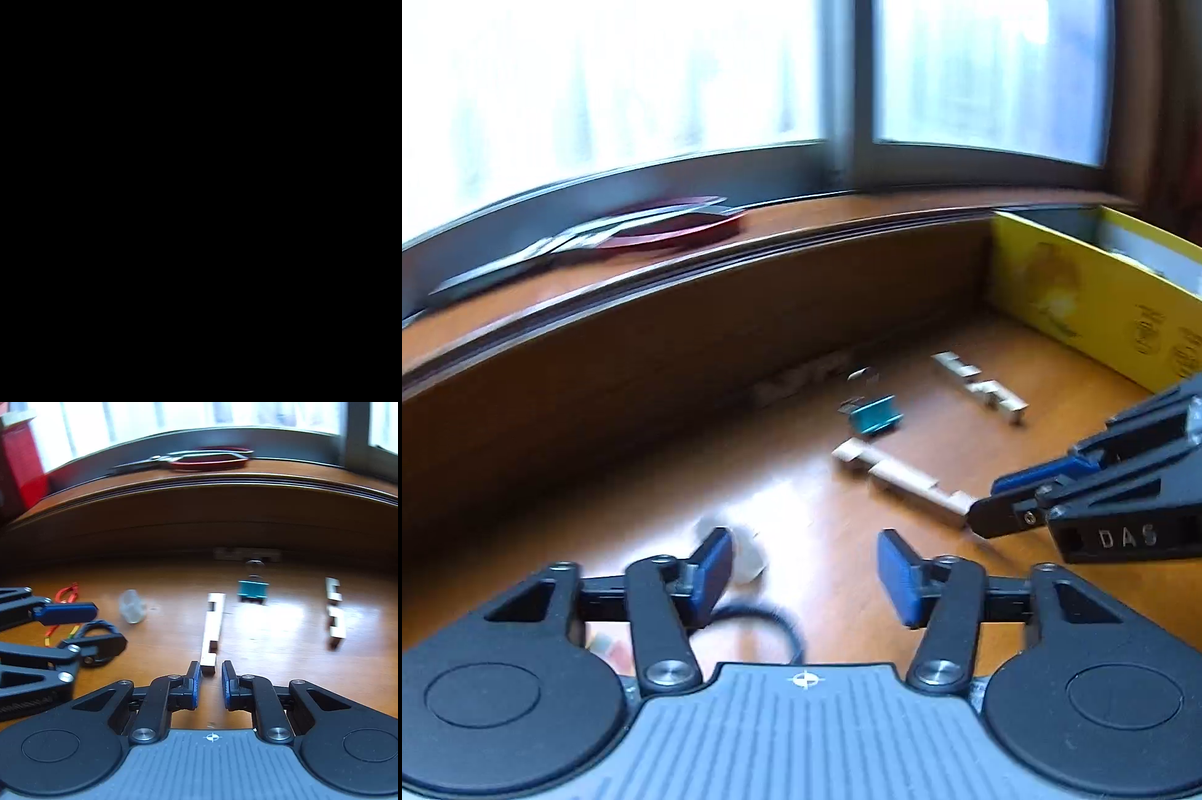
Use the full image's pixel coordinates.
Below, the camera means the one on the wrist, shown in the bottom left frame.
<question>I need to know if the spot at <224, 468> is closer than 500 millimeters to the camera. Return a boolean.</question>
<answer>True</answer>
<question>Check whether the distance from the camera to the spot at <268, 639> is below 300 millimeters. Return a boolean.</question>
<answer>True</answer>
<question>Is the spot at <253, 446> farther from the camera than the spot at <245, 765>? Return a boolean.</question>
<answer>True</answer>
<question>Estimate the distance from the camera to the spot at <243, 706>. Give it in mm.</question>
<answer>The estimated depth of the spot at <243, 706> from the camera is 90 millimeters.</answer>
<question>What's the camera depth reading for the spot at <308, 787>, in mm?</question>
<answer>Judging by eye, the spot at <308, 787> is 31 millimeters from the camera.</answer>
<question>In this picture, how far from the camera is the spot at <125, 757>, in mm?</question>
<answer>The range from the camera to the spot at <125, 757> is 44 millimeters.</answer>
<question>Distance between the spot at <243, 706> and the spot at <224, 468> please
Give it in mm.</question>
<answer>The spot at <243, 706> and the spot at <224, 468> sit about 243 millimeters from each other.</answer>
